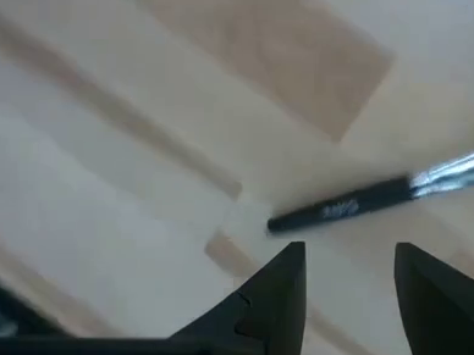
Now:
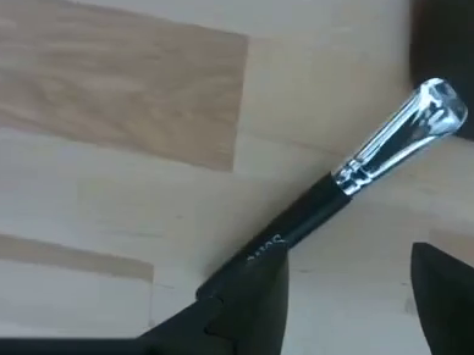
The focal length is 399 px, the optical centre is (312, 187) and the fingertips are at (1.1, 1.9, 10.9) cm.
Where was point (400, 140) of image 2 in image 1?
[470, 170]
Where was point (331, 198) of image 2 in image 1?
[399, 193]
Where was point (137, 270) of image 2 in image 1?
[228, 185]
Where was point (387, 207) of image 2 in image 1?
[431, 215]
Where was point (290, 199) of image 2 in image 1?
[368, 182]
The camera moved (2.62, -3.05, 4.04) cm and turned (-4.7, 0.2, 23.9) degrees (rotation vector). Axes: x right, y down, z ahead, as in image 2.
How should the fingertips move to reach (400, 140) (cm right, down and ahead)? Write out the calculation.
In image 1: (470, 170)
Lens distortion: small
With the camera's turn undone = (470, 170) rotated by (4.7, -0.2, -23.9) degrees = (443, 75)
Disparity in y = 75 − 140 = -65 px
Pixels from centre = 75 − 187 = -112 px
Depth = (focal length × move down − pixels from centre × move ahead) ÷ disparity = (399 × (-3.05) − (-112) × 4.04) ÷ (-65) = (-1216.95 − (-452.48)) ÷ (-65) = -764.47 ÷ (-65) = 11.8 cm
Right of the camera = (x − centre x) × depth ÷ focal length = (400 − 312) × 11.8 ÷ 399 = 2.6 cm
Down from the camera = (y − centre y) × depth ÷ focal length = (140 − 187) × 11.8 ÷ 399 = -1.4 cm
From the fingertips = (right, down, depth) − fingertips = (2.6, -1.4, 11.8) − (1.1, 1.9, 10.9) = (1.5, -3.3, 0.9) cm
Between the fingers? no
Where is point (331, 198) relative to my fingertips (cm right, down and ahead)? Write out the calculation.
In image 1: (399, 193)
Lens distortion: small
With the camera's turn undone = (399, 193) rotated by (4.7, -0.2, -23.9) degrees = (386, 125)
Disparity in y = 125 − 198 = -73 px
Pixels from centre = 125 − 187 = -62 px
Depth = (focal length × move down − pixels from centre × move ahead) ÷ disparity = (399 × (-3.05) − (-62) × 4.04) ÷ (-73) = (-1216.95 − (-250.48)) ÷ (-73) = -966.47 ÷ (-73) = 13.2 cm
Right of the camera = (x − centre x) × depth ÷ focal length = (331 − 312) × 13.2 ÷ 399 = 0.6 cm
Down from the camera = (y − centre y) × depth ÷ focal length = (198 − 187) × 13.2 ÷ 399 = 0.4 cm
From the fingertips = (right, down, depth) − fingertips = (0.6, 0.4, 13.2) − (1.1, 1.9, 10.9) = (-0.5, -1.5, 2.3) cm
Between the fingers? no
